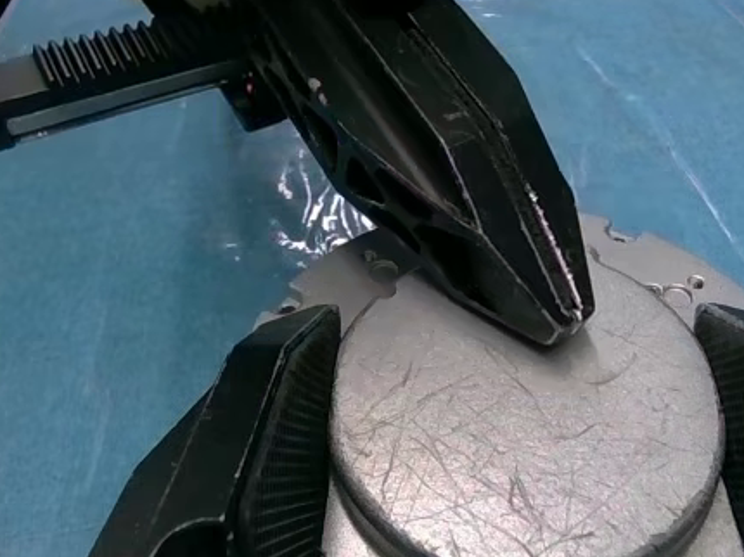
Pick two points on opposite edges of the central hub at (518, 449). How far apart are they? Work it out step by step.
Actual size ≈ 4.7 cm
Opposite edges: (336, 463), (722, 434)
Apparent size = √((722 − 336)² + (463 − 434)²) = 387 px
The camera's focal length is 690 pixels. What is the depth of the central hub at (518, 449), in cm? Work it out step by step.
Distance from the camera = focal length × actual size / apparent size = 690 × 4.7 / 387 = 8.4 cm
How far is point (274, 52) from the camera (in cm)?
10.8
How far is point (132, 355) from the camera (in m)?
0.16
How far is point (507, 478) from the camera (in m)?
0.08
